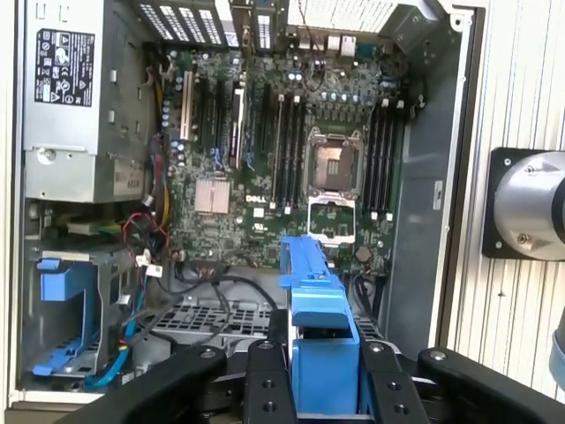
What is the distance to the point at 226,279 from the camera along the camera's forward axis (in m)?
0.48

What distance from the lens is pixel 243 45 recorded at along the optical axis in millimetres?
439

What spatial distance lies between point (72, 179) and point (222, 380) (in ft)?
0.95

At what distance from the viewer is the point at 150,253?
1.388 ft

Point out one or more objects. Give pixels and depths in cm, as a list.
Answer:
- power-supply box [66, 98]: 31.4 cm
- motherboard [291, 141]: 47.0 cm

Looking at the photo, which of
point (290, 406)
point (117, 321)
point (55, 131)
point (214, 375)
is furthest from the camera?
point (117, 321)

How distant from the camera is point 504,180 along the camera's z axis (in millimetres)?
502

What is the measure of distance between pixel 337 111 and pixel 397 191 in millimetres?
136

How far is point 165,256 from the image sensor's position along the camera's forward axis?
462 mm

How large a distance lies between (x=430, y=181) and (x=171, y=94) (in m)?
0.34

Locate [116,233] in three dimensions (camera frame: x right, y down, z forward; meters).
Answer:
(-0.197, 0.020, 0.412)

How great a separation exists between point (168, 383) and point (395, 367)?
2.55 inches

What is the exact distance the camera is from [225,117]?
0.47 metres

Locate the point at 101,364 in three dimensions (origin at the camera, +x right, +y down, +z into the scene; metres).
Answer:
(-0.180, 0.147, 0.344)

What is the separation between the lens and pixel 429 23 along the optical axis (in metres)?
0.34

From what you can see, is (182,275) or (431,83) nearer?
(431,83)

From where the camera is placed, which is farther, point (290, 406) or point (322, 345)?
point (322, 345)

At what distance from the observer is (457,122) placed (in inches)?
13.37
